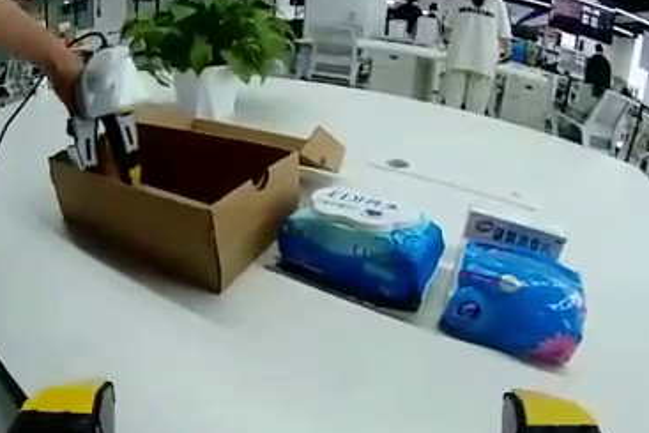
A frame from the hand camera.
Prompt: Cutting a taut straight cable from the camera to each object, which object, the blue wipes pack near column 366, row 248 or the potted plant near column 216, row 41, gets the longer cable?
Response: the potted plant

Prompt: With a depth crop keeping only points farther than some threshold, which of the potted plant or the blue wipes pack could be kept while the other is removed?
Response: the potted plant

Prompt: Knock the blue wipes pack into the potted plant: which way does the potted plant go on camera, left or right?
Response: left

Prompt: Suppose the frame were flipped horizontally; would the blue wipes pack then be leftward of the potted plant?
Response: yes

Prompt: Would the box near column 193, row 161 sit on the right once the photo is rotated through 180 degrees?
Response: yes

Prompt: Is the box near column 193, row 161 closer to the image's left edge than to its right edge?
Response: yes

